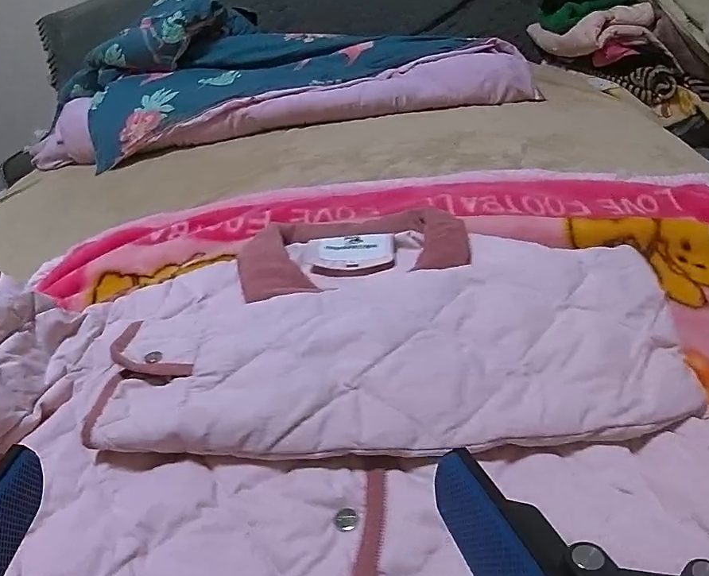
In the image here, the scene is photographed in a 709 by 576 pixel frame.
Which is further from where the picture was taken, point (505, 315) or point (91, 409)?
point (505, 315)

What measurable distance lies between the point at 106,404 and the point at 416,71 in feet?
3.66

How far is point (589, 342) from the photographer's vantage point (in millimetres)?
310

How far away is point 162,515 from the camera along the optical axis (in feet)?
0.83

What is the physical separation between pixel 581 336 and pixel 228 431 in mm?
245

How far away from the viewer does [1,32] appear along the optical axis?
1789mm

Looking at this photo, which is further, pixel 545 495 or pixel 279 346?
pixel 279 346

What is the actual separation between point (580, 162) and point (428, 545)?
71.9cm

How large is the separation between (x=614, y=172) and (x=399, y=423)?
0.64 meters

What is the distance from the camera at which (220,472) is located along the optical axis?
282 mm

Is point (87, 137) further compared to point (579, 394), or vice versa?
point (87, 137)

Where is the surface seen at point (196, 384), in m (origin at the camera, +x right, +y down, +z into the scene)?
(-0.107, 0.067, 0.319)

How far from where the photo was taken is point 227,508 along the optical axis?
25.8cm

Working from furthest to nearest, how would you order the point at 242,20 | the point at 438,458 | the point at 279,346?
the point at 242,20 > the point at 279,346 > the point at 438,458

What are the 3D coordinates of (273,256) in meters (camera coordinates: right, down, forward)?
(-0.080, -0.032, 0.481)

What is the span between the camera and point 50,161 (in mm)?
1399

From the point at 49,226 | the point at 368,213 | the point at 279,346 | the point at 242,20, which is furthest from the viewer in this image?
the point at 242,20

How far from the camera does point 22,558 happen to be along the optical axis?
0.708 ft

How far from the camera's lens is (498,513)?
0.281ft

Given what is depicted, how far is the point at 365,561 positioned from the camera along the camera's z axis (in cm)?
22.3

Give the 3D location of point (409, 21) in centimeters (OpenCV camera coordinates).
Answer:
(26.5, -102.5, 170.0)

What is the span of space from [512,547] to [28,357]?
0.41 m

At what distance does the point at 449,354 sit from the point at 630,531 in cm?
16.5
